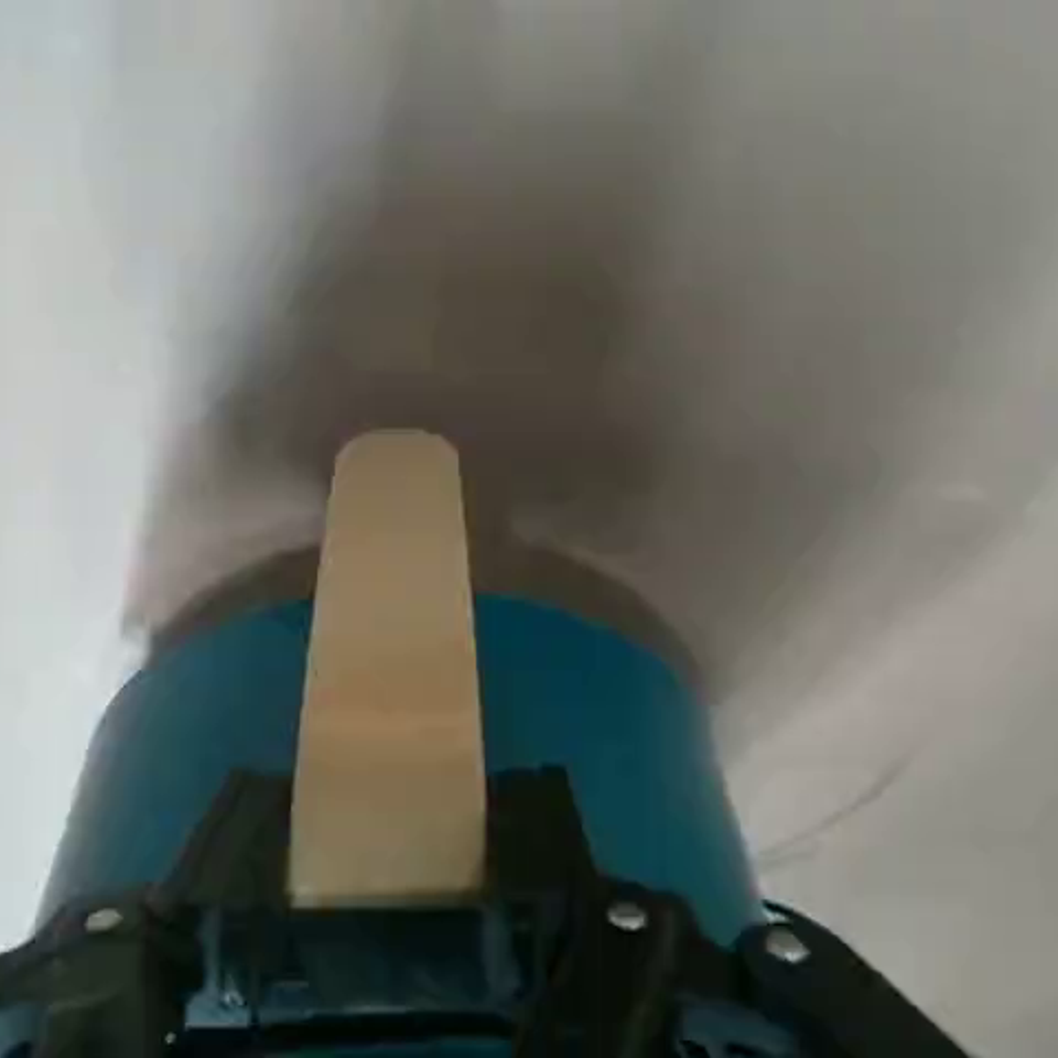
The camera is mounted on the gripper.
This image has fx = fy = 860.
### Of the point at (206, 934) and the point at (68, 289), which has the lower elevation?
the point at (68, 289)

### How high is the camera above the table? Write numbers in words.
eight inches

